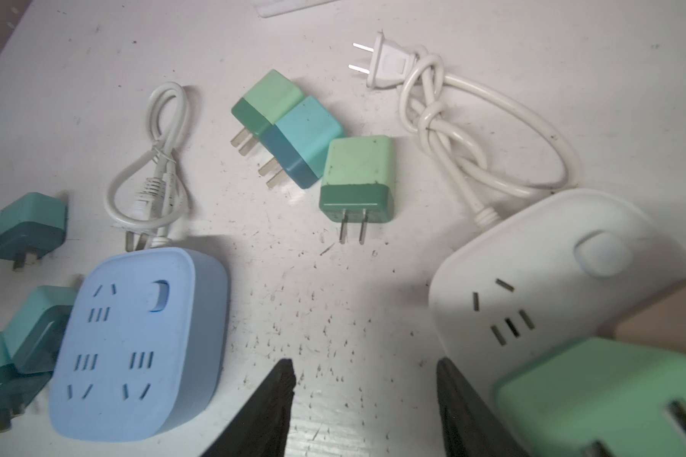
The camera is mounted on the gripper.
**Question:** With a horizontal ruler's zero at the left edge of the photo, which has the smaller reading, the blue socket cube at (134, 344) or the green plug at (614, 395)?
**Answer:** the blue socket cube

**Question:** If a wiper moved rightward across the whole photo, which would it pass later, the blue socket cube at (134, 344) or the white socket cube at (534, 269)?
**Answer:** the white socket cube

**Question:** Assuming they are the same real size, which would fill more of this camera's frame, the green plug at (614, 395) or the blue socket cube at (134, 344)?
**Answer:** the green plug

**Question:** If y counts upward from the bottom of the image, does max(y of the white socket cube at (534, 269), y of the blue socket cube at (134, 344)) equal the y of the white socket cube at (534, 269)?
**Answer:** yes

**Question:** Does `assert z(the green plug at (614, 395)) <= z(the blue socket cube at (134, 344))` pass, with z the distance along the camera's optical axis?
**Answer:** yes

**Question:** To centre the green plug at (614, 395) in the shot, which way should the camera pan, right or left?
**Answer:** right

